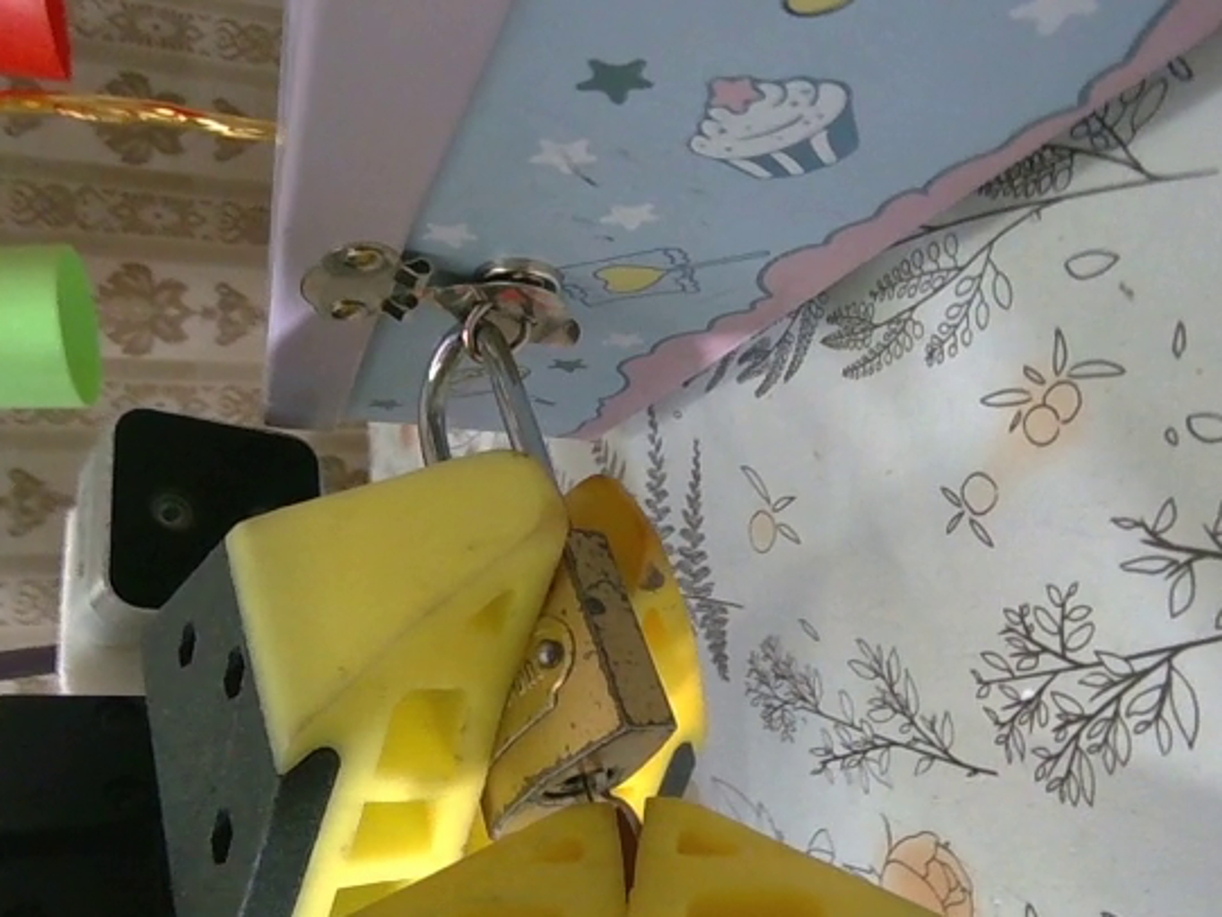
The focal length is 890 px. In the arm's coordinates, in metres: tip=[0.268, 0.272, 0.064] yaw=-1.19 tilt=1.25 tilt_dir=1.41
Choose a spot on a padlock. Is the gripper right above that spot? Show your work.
Padlock: at (586, 678)
Going straight down, the gripper lands at: (1000, 797)
Error right in the image ≈ 0.000 m
Error up in the image ≈ 0.018 m
Image right, in the arm's axes = (cos(yaw), sin(yaw)) = (cos(-1.19), sin(-1.19)) = (0.372, -0.928)
Image up, in the arm's axes = (-sin(yaw), cos(yaw)) = (0.928, 0.372)
Move = error right × image right + error up × image up = 0.000 × (0.372, -0.928) + 0.018 × (0.928, 0.372) = (0.017, 0.007) m
Target = tip + move = (0.268, 0.272) + (0.017, 0.007) = (0.285, 0.279) m
Distance to move = √(0.017² + 0.007²) = 0.018 m
Lined up (within 0.02 m)? 0.018 < 0.02, so yes
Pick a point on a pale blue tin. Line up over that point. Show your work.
Pale blue tin: at (902, 111)
Going straight down, the gripper lands at: (1000, 797)
Error right in the image ≈ 0.020 m (measured parallel to the ground, though from here the point appears left of the landing spot)
Error up in the image ≈ 0.076 m
Image right, in the arm's axes = (cos(yaw), sin(yaw)) = (cos(-1.19), sin(-1.19)) = (0.372, -0.928)
Image up, in the arm's axes = (-sin(yaw), cos(yaw)) = (0.928, 0.372)
Move = error right × image right + error up × image up = 0.020 × (0.372, -0.928) + 0.076 × (0.928, 0.372) = (0.078, 0.010) m
Target = tip + move = (0.268, 0.272) + (0.078, 0.010) = (0.346, 0.282) m
Distance to move = √(0.078² + 0.010²) = 0.079 m
Already lined up (within 0.02 m)? 0.079 ≥ 0.02, so no
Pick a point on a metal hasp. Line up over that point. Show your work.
Metal hasp: at (500, 276)
Going straight down, the gripper lands at: (1000, 797)
Error right in the image ≈ -0.027 m
Error up in the image ≈ 0.070 m
Image right, in the arm's axes = (cos(yaw), sin(yaw)) = (cos(-1.19), sin(-1.19)) = (0.372, -0.928)
Image up, in the arm's axes = (-sin(yaw), cos(yaw)) = (0.928, 0.372)
Move = error right × image right + error up × image up = -0.027 × (0.372, -0.928) + 0.070 × (0.928, 0.372) = (0.055, 0.051) m
Target = tip + move = (0.268, 0.272) + (0.055, 0.051) = (0.323, 0.323) m
Distance to move = √(0.055² + 0.051²) = 0.075 m
Already lined up (within 0.02 m)? 0.075 ≥ 0.02, so no
